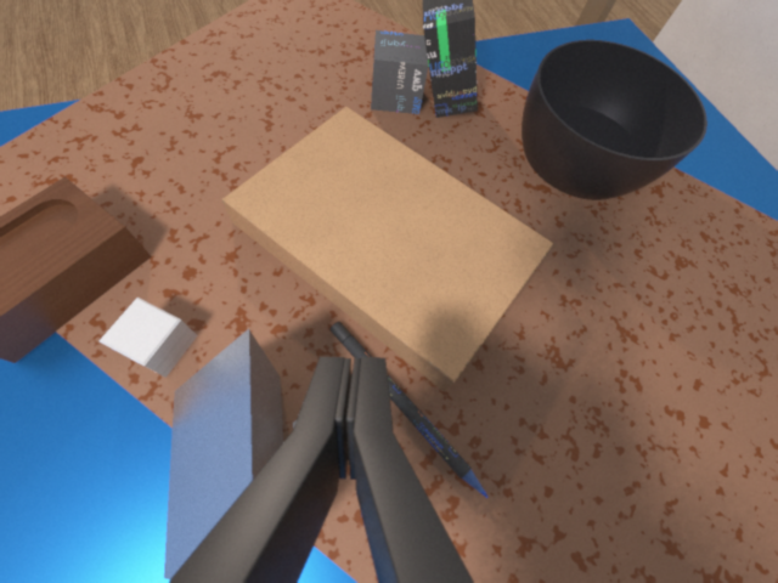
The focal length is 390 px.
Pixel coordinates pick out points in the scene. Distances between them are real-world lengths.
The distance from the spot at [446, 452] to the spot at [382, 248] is 14.1 centimetres.
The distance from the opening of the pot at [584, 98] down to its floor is 5.8 centimetres.
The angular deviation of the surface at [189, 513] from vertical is 35°.
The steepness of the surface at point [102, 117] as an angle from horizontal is 0°.
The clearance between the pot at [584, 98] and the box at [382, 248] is 6.9 centimetres.
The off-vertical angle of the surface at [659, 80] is 2°.
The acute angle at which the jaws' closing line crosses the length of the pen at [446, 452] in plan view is 47°.
